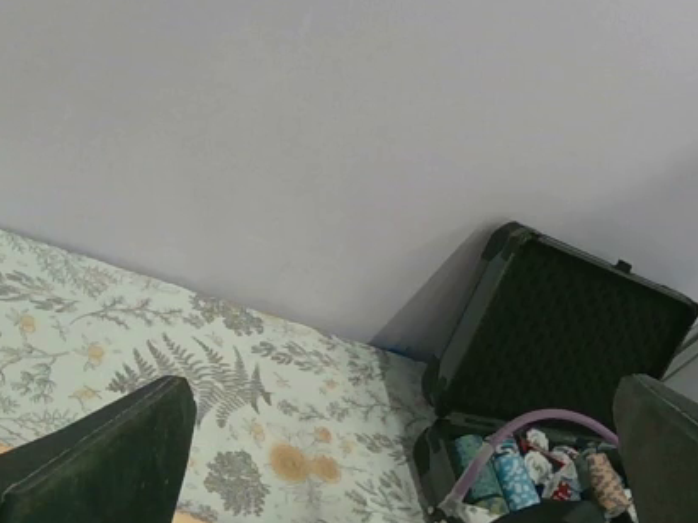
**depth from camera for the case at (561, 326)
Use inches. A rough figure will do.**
It's 30 in away.

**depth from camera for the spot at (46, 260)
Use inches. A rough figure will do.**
It's 26 in away.

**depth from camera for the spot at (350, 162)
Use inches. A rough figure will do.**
It's 26 in away.

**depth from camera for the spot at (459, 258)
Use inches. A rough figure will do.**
It's 31 in away.

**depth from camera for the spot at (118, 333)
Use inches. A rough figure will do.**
It's 26 in away.

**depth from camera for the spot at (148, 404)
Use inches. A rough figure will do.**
It's 5 in away.

